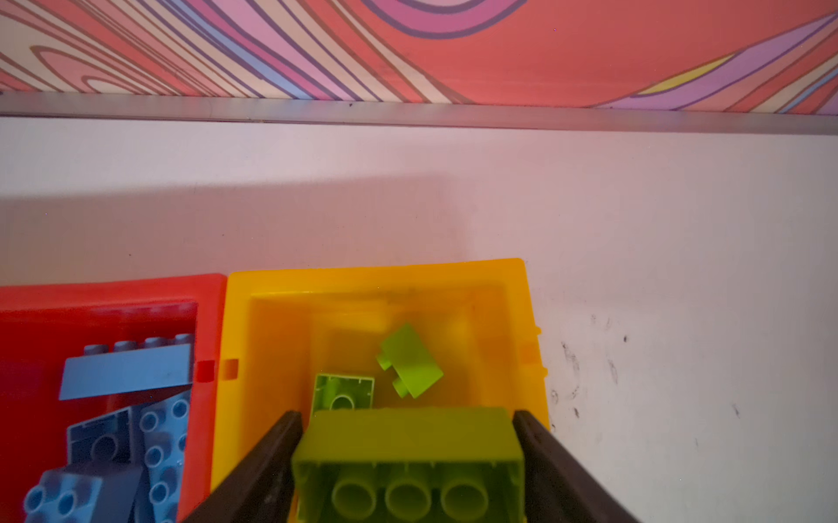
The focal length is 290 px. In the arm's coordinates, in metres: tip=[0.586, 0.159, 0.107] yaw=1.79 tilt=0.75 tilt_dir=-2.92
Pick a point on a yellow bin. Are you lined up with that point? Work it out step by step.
Yellow bin: pixel (277, 303)
Spot straight below the gripper: (408, 428)
Offset right in the picture ≈ -0.059 m
Offset up in the picture ≈ 0.042 m
Picture right, in the arm's axes = (cos(yaw), sin(yaw)) = (cos(1.79), sin(1.79)) = (-0.217, 0.976)
Picture up, in the arm's axes = (-sin(yaw), cos(yaw)) = (-0.976, -0.217)
Move = offset right · picture right + offset up · picture up = -0.059 · (-0.217, 0.976) + 0.042 · (-0.976, -0.217) = (-0.028, -0.067) m
Target = tip + move = (0.586, 0.159) + (-0.028, -0.067) = (0.558, 0.092) m
Length of the move = √((-0.028)² + (-0.067)²) = 0.073 m
Lined up (within 0.02 m)? 0.073 ≥ 0.02, so no
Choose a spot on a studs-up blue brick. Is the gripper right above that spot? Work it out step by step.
Studs-up blue brick: pixel (155, 365)
Spot straight below the gripper: (408, 428)
Offset right in the picture ≈ -0.127 m
Offset up in the picture ≈ 0.015 m
Picture right, in the arm's axes = (cos(yaw), sin(yaw)) = (cos(1.79), sin(1.79)) = (-0.217, 0.976)
Picture up, in the arm's axes = (-sin(yaw), cos(yaw)) = (-0.976, -0.217)
Move = offset right · picture right + offset up · picture up = -0.127 · (-0.217, 0.976) + 0.015 · (-0.976, -0.217) = (0.013, -0.127) m
Target = tip + move = (0.586, 0.159) + (0.013, -0.127) = (0.599, 0.032) m
Length of the move = √(0.013² + (-0.127)²) = 0.128 m
Lined up (within 0.02 m)? 0.128 ≥ 0.02, so no
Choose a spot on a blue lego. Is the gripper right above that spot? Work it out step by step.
Blue lego: pixel (83, 493)
Spot straight below the gripper: (408, 428)
Offset right in the picture ≈ -0.144 m
Offset up in the picture ≈ -0.035 m
Picture right, in the arm's axes = (cos(yaw), sin(yaw)) = (cos(1.79), sin(1.79)) = (-0.217, 0.976)
Picture up, in the arm's axes = (-sin(yaw), cos(yaw)) = (-0.976, -0.217)
Move = offset right · picture right + offset up · picture up = -0.144 · (-0.217, 0.976) + (-0.035) · (-0.976, -0.217) = (0.065, -0.133) m
Target = tip + move = (0.586, 0.159) + (0.065, -0.133) = (0.651, 0.026) m
Length of the move = √(0.065² + (-0.133)²) = 0.148 m
Lined up (within 0.02 m)? 0.148 ≥ 0.02, so no
